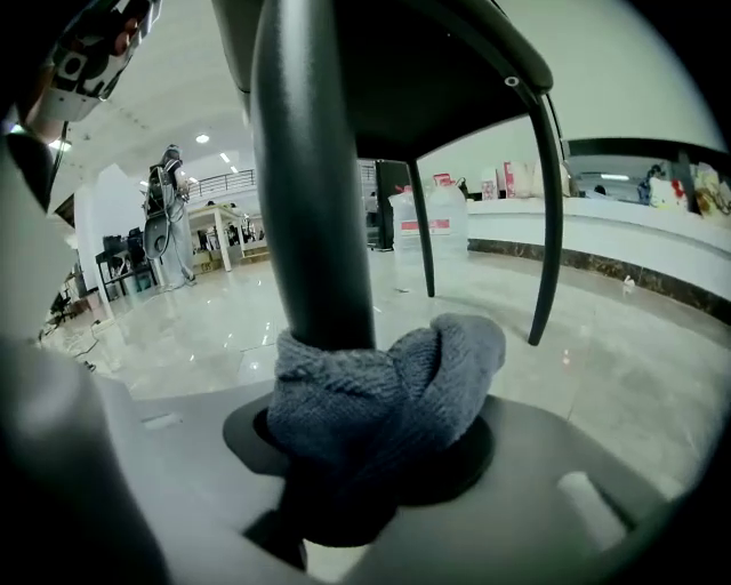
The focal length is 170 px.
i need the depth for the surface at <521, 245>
91.9 cm, roughly.

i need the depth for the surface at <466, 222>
99.7 cm, roughly.

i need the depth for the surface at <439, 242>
104.4 cm, roughly.

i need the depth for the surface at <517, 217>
88.6 cm, roughly.

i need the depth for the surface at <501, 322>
32.8 cm, roughly.

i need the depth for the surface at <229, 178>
604.5 cm, roughly.

